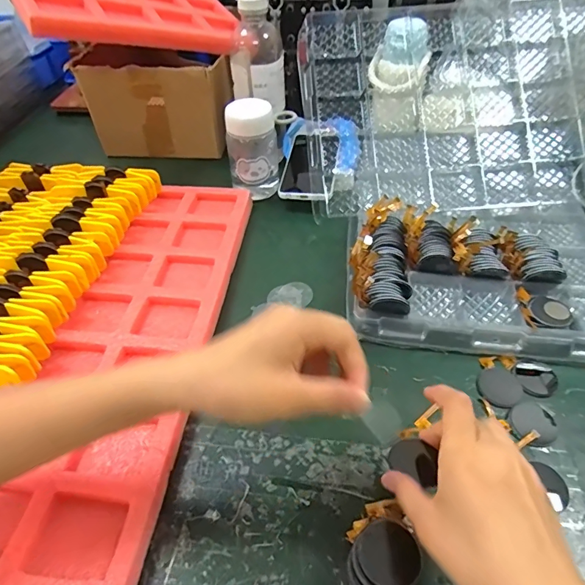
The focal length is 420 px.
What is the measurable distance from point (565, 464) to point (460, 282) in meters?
0.21

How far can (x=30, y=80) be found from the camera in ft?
2.82

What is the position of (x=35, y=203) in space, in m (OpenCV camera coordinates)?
(-0.329, -0.113, 0.532)

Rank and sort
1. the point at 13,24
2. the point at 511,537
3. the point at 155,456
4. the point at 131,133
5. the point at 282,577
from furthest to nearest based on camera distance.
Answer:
1. the point at 13,24
2. the point at 131,133
3. the point at 155,456
4. the point at 282,577
5. the point at 511,537

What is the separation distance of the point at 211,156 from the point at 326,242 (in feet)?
0.97

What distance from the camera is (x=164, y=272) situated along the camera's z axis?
50.3 cm

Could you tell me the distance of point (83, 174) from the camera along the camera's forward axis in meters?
0.58

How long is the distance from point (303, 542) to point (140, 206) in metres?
0.45

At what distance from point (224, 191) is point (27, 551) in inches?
18.57

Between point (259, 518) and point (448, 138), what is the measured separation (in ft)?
1.71

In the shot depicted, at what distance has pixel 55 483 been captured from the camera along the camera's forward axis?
328 mm

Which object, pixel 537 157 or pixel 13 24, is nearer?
pixel 537 157

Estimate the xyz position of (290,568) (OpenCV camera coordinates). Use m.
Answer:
(-0.002, 0.207, 0.312)

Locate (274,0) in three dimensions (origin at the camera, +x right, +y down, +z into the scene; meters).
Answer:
(-0.027, -0.440, 0.628)

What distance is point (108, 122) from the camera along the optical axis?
2.302 ft

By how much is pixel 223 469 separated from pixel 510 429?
10.28 inches

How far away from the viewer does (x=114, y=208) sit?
0.52m

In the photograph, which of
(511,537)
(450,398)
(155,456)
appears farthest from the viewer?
(155,456)

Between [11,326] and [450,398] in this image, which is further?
[11,326]

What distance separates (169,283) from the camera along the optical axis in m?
0.49

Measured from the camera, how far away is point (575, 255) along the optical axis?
0.52 m

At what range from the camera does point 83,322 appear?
459 mm

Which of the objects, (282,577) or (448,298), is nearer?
(282,577)
